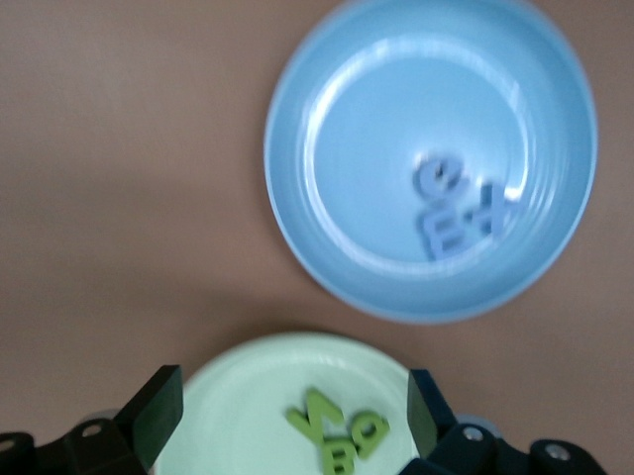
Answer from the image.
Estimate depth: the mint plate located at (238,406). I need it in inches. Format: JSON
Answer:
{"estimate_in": 10.4}
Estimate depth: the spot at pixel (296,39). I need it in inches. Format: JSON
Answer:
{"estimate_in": 9.4}
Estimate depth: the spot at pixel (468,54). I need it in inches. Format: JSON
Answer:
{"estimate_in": 9.1}
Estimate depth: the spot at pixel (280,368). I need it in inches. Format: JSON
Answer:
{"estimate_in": 10.3}
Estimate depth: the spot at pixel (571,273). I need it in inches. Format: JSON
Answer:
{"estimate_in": 10.2}
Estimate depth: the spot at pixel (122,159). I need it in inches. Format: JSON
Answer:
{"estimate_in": 9.7}
